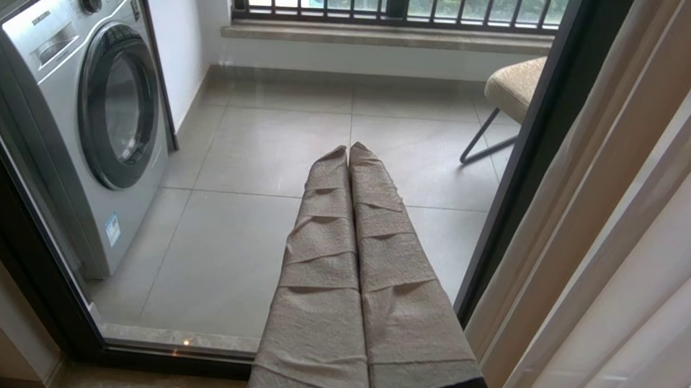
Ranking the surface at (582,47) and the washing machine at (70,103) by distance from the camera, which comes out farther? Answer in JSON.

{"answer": "washing machine at (70,103)"}

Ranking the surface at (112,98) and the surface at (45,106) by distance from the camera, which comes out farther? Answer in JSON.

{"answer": "surface at (112,98)"}

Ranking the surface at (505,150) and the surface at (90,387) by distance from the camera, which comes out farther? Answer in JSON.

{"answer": "surface at (505,150)"}

